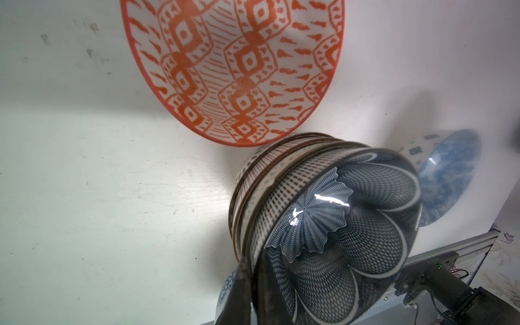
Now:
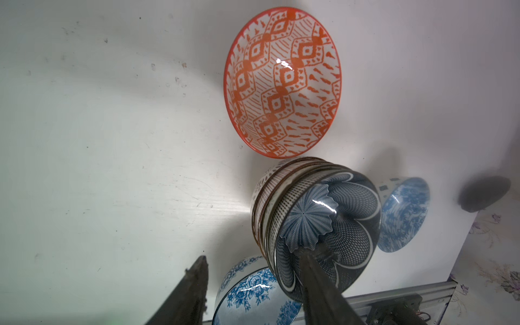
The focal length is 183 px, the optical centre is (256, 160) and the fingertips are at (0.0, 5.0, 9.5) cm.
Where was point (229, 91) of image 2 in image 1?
[155, 57]
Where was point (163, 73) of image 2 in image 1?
[65, 47]
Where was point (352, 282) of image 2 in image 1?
[378, 296]
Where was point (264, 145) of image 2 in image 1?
[234, 128]
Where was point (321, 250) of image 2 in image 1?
[333, 254]
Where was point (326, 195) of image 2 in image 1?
[334, 181]
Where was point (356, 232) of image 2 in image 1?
[381, 227]
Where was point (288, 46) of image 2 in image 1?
out of view
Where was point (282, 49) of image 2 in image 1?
out of view
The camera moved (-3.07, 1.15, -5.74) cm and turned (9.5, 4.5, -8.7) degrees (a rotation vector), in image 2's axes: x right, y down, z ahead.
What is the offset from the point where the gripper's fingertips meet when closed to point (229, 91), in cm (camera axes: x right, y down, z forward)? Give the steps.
Same point in image 1: (155, 57)
Lens distortion: small
Without the rotation = (155, 57) rotated by (-9.5, -4.5, 8.7) degrees = (159, 76)
Shift in x = 159 − 229 = -70 px
Pixels from centre = 159 − 256 = -97 px
Depth = (focal length × move right − pixels from centre × move ahead) ÷ shift = (183 × (-3.07) − (-97) × (-5.74)) ÷ (-70) = (-561.81 − 556.78) ÷ (-70) = -1118.59 ÷ (-70) = 16.0 cm
Right of the camera ≈ -2.4 cm
Down from the camera ≈ -5.6 cm
Offset = (right, down, depth) − fingertips = (-2.4, -5.6, 16.0) − (0.0, 5.0, 9.5) = (-2.4, -10.6, 6.5) cm
Would the fingertips close on that exact spot? no
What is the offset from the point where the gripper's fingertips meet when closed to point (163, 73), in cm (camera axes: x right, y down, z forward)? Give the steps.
Same point in image 1: (65, 47)
Lens distortion: small
Without the rotation = (65, 47) rotated by (-9.5, -4.5, 8.7) degrees = (71, 51)
Shift in x = 71 − 163 = -92 px
Pixels from centre = 71 − 256 = -185 px
Depth = (focal length × move right − pixels from centre × move ahead) ÷ shift = (183 × (-3.07) − (-185) × (-5.74)) ÷ (-92) = (-561.81 − 1061.9) ÷ (-92) = -1623.71 ÷ (-92) = 17.6 cm
Right of the camera ≈ -9.0 cm
Down from the camera ≈ -7.8 cm
Offset = (right, down, depth) − fingertips = (-9.0, -7.8, 17.6) − (0.0, 5.0, 9.5) = (-9.0, -12.8, 8.1) cm
Would the fingertips close on that exact spot? no
